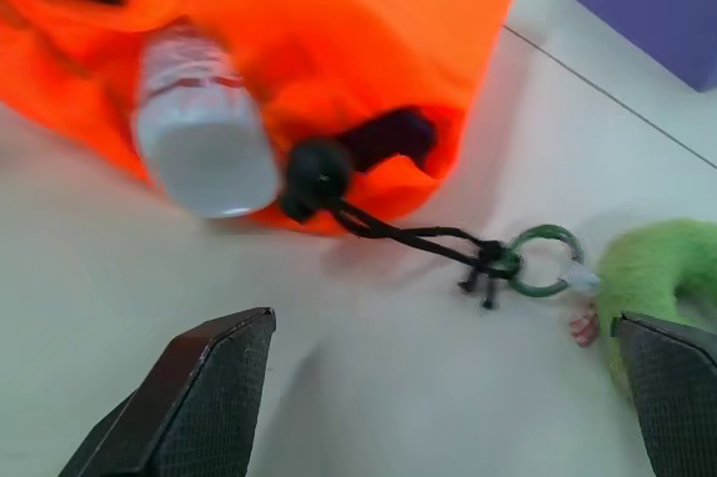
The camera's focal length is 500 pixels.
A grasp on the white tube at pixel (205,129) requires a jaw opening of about 29 millimeters.
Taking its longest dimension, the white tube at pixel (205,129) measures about 48 millimeters.
